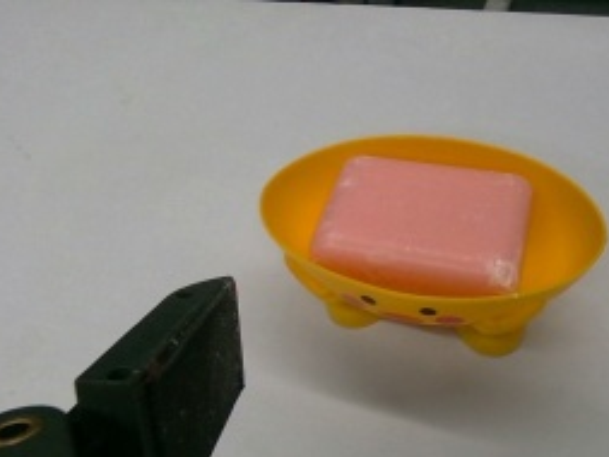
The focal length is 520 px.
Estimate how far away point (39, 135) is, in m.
0.33
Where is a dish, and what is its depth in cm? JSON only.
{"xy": [569, 227], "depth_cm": 19.3}
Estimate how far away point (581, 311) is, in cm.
22.4
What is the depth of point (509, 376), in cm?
21.1
